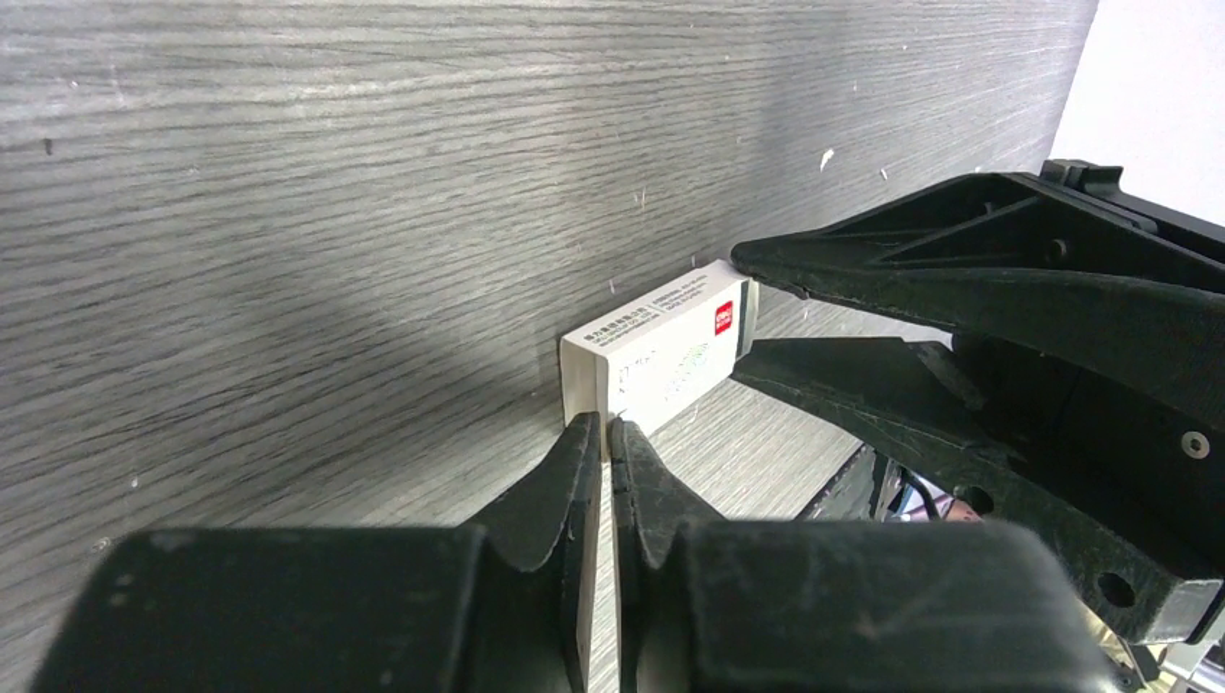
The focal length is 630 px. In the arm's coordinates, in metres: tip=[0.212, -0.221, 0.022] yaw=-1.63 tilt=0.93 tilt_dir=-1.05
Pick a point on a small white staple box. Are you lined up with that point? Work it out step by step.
Small white staple box: pixel (649, 357)
Where the gripper would land, going straight down: (564, 409)
Gap right in the picture ≈ 0.012 m
Gap up in the picture ≈ 0.015 m
Picture right, in the arm's axes = (cos(yaw), sin(yaw)) = (cos(-1.63), sin(-1.63)) = (-0.059, -0.998)
Picture up, in the arm's axes = (-sin(yaw), cos(yaw)) = (0.998, -0.059)
Move = gap right × picture right + gap up × picture up = 0.012 × (-0.059, -0.998) + 0.015 × (0.998, -0.059) = (0.014, -0.013) m
Goal = tip + move = (0.212, -0.221) + (0.014, -0.013) = (0.226, -0.234) m
Distance to move = √(0.014² + (-0.013)²) = 0.019 m
Lined up (within 0.02 m)? 0.019 < 0.02, so yes
